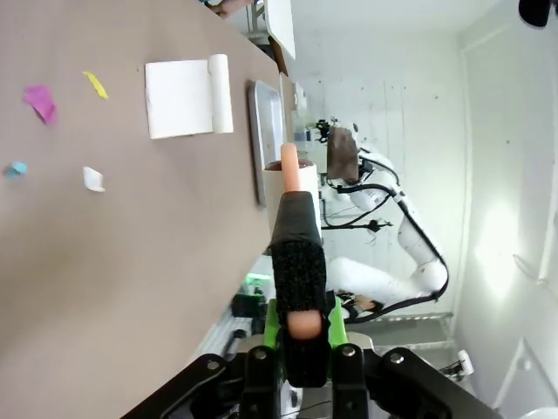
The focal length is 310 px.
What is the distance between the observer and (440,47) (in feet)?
10.019

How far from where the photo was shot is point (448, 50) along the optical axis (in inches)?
119.70

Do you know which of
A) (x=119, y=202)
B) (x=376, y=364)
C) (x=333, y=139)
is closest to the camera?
(x=376, y=364)

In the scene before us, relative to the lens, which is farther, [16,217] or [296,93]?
[296,93]

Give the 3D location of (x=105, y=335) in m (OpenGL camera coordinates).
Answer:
(-0.190, -0.115, -0.284)

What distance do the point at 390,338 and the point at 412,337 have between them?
31.4 cm

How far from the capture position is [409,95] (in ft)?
11.066

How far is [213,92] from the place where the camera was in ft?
1.268

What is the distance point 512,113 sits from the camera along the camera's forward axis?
2.199m

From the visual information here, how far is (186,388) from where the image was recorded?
0.275ft

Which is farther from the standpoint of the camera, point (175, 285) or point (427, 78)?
point (427, 78)

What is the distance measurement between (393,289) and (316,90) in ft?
10.541

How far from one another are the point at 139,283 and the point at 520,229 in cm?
295.0

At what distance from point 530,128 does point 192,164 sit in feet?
8.847

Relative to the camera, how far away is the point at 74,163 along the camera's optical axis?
9.92 inches

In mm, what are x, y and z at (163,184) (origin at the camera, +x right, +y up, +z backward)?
(-167, 58, -409)

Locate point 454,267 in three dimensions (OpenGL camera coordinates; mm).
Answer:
(2312, -554, -3854)

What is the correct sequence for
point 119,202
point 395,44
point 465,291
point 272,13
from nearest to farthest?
point 119,202
point 272,13
point 395,44
point 465,291

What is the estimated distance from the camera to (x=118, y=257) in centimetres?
31.7

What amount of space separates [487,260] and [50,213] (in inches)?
143.84

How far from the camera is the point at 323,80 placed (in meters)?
3.571

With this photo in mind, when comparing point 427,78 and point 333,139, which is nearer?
point 333,139

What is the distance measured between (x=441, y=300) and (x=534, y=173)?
257.2 centimetres
